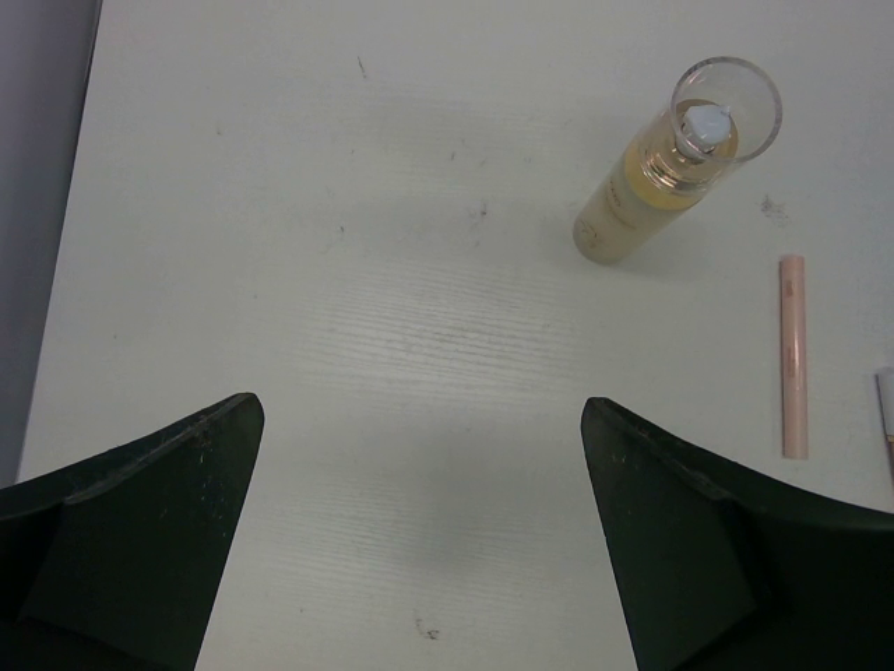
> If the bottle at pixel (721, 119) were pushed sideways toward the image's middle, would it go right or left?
left
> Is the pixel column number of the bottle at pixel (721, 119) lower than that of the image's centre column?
no
